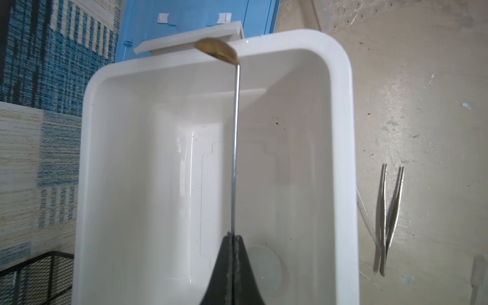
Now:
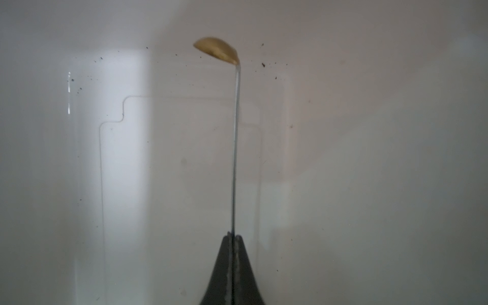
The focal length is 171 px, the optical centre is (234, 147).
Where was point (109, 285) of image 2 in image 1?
[201, 234]
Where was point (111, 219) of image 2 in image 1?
[204, 200]
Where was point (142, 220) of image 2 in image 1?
[217, 201]
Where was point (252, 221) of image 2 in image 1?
[273, 206]
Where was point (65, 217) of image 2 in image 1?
[185, 197]
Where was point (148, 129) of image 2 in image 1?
[222, 157]
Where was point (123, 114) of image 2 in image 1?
[211, 150]
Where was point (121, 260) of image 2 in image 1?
[207, 221]
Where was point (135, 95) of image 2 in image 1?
[217, 141]
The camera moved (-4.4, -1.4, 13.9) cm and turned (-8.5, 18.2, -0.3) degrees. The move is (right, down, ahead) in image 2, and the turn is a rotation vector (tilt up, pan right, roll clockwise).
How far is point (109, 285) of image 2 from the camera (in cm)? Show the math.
Match in image 1: (201, 234)
Lens distortion: small, but non-square pixels can throw off triangulation
Estimated depth ≈ 15.2 cm
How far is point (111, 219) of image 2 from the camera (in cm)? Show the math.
Match in image 1: (204, 200)
Lens distortion: small
Corrected for the turn = (204, 200) rotated by (8.5, -18.2, 0.3) degrees = (145, 177)
Disparity in y = 177 - 219 = -42 px
Pixels from centre = 177 - 147 = 30 px
Depth = (focal length * move down - pixels from centre * move ahead) / disparity = (171 * (-1.4) - 30 * 13.9) / (-42) = (-239.4 - 417) / (-42) = -656.4 / (-42) = 15.6 cm
